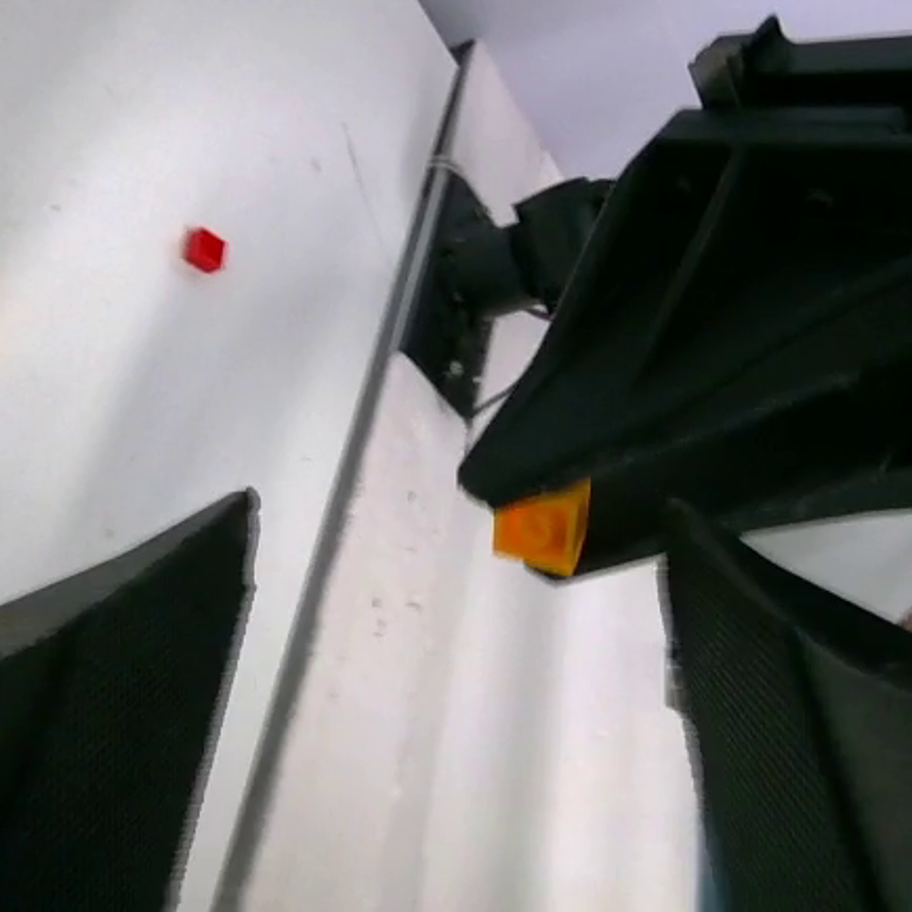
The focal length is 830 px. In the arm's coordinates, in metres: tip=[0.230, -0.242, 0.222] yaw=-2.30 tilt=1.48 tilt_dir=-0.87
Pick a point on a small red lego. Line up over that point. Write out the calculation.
Small red lego: at (202, 251)
Going straight down, the gripper lands at: (454, 510)
Gap right in the image ≈ 0.068 m (as if seen from straight overhead; perspective puts the point's pixel left of the landing spot)
Gap up in the image ≈ 0.206 m
Image right, in the arm's axes = (cos(yaw), sin(yaw)) = (cos(-2.30), sin(-2.30)) = (-0.666, -0.746)
Image up, in the arm's axes = (-sin(yaw), cos(yaw)) = (0.746, -0.666)
Move = gap right × image right + gap up × image up = 0.068 × (-0.666, -0.746) + 0.206 × (0.746, -0.666) = (0.108, -0.188) m
Goal = tip + move = (0.230, -0.242) + (0.108, -0.188) = (0.338, -0.430) m
Length of the move = √(0.108² + (-0.188)²) = 0.217 m
Lined up before the move (within 0.02 m)? 0.217 ≥ 0.02, so no
